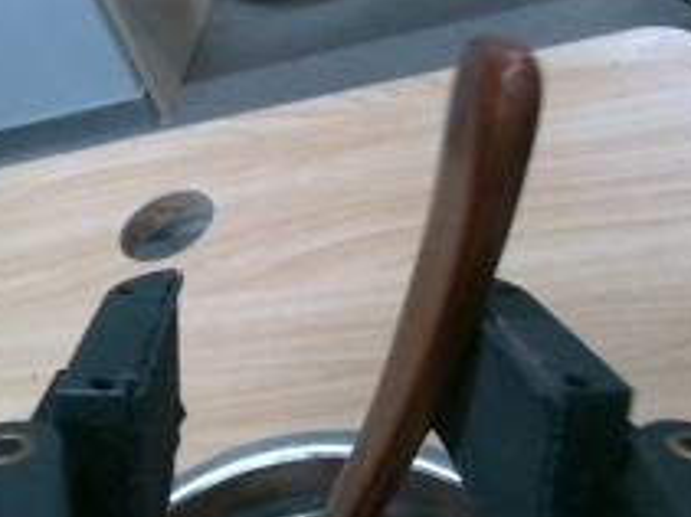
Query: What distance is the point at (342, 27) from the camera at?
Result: Approx. 167.4 cm
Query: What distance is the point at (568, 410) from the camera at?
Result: Approx. 7.0 cm
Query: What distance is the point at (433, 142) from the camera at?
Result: Approx. 33.4 cm
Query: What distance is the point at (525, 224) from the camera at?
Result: Approx. 28.5 cm
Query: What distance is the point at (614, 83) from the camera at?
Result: Approx. 33.2 cm
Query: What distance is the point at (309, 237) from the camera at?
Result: Approx. 31.0 cm
